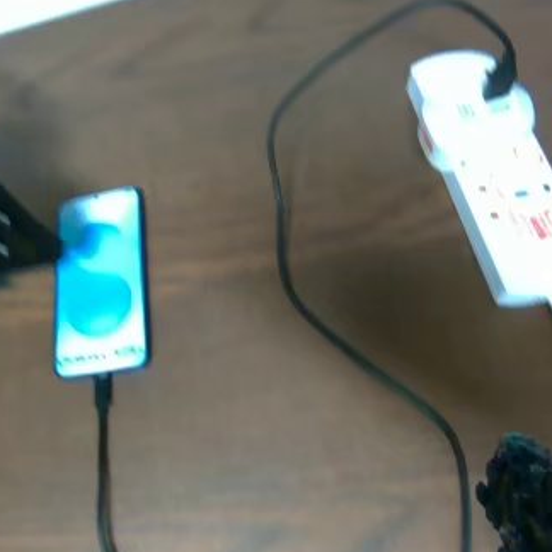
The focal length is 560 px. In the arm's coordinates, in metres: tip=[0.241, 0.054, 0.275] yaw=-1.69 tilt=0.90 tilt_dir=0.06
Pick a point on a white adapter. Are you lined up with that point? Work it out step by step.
White adapter: at (481, 147)
Going straight down, the gripper lands at: (291, 548)
Gap right in the image ≈ 0.145 m
Gap up in the image ≈ 0.244 m
Image right, in the arm's axes = (cos(yaw), sin(yaw)) = (cos(-1.69), sin(-1.69)) = (-0.119, -0.993)
Image up, in the arm's axes = (-sin(yaw), cos(yaw)) = (0.993, -0.119)
Move = gap right × image right + gap up × image up = 0.145 × (-0.119, -0.993) + 0.244 × (0.993, -0.119) = (0.225, -0.173) m
Target = tip + move = (0.241, 0.054) + (0.225, -0.173) = (0.466, -0.119) m
Distance to move = √(0.225² + (-0.173)²) = 0.284 m
Lined up (within 0.02 m)? 0.284 ≥ 0.02, so no
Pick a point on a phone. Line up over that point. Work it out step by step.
Phone: at (103, 309)
Going straight down, the gripper lands at: (291, 548)
Gap right in the image ≈ -0.133 m
Gap up in the image ≈ 0.169 m
Image right, in the arm's axes = (cos(yaw), sin(yaw)) = (cos(-1.69), sin(-1.69)) = (-0.119, -0.993)
Image up, in the arm's axes = (-sin(yaw), cos(yaw)) = (0.993, -0.119)
Move = gap right × image right + gap up × image up = -0.133 × (-0.119, -0.993) + 0.169 × (0.993, -0.119) = (0.184, 0.112) m
Target = tip + move = (0.241, 0.054) + (0.184, 0.112) = (0.425, 0.166) m
Distance to move = √(0.184² + 0.112²) = 0.215 m
Already lined up (within 0.02 m)? 0.215 ≥ 0.02, so no
